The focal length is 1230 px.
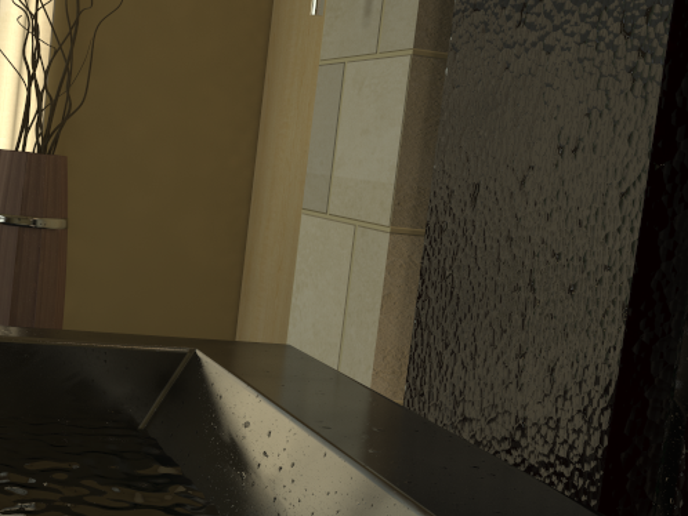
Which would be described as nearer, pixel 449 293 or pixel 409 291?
pixel 449 293

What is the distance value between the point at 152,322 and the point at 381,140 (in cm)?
188

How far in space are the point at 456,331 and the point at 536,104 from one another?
382 millimetres

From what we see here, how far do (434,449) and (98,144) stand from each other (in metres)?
2.76

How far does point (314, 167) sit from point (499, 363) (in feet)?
2.82

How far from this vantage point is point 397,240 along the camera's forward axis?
7.13ft

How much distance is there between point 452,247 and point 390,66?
0.42 metres

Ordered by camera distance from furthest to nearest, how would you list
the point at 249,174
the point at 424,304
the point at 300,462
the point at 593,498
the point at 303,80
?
the point at 249,174, the point at 303,80, the point at 424,304, the point at 593,498, the point at 300,462

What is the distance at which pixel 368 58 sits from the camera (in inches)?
91.5

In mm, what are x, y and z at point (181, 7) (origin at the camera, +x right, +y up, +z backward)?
(-512, 790, -3854)

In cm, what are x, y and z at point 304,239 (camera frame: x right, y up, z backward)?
(-8, 4, -256)

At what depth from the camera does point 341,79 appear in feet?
8.00

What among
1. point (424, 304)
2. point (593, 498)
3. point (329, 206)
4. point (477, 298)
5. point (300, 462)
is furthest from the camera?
point (329, 206)

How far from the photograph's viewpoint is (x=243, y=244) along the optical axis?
401 centimetres

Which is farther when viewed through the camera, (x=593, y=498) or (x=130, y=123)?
(x=130, y=123)

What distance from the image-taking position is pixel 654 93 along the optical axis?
5.01 feet

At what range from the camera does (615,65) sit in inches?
63.3

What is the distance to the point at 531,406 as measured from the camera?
5.64 feet

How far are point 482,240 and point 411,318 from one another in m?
0.35

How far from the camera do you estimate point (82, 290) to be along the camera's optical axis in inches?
151

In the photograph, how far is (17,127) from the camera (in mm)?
3665

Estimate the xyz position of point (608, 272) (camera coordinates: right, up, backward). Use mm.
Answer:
(330, -19, -1581)

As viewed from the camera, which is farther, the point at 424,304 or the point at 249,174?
the point at 249,174
